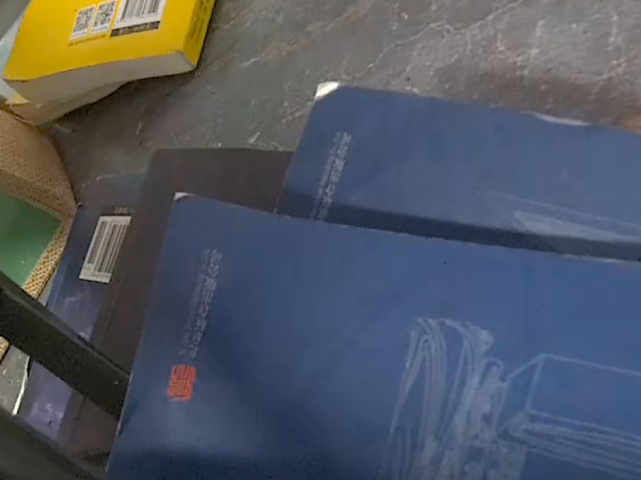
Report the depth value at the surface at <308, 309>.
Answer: Roughly 12.8 cm
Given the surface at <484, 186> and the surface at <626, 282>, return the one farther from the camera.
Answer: The surface at <484, 186>
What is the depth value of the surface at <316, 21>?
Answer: Roughly 27.5 cm
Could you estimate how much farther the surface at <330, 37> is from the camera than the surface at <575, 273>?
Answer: Roughly 15.4 cm
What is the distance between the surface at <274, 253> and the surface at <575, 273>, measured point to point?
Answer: Roughly 5.7 cm
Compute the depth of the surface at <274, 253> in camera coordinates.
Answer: Roughly 13.7 cm
